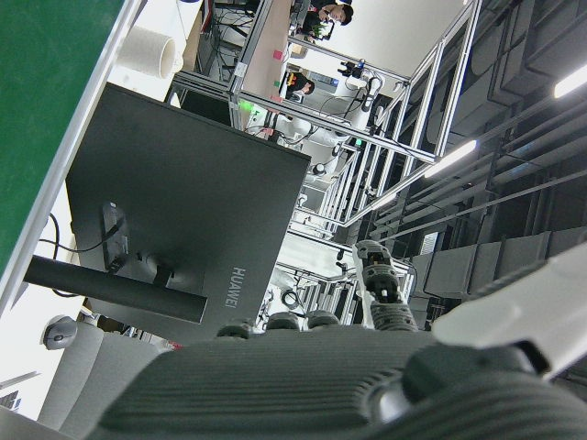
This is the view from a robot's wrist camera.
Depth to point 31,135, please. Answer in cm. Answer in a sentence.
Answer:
It's about 18.2 centimeters away.
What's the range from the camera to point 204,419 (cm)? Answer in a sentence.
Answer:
I'd say 7.6 centimeters.
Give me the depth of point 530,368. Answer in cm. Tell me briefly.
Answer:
6.9 centimeters or so.
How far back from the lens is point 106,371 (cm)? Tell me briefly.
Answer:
Looks like 154.8 centimeters.
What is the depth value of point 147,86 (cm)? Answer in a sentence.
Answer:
It's about 101.0 centimeters away.
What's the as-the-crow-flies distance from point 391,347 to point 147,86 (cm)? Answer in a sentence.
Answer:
It's about 104.9 centimeters.
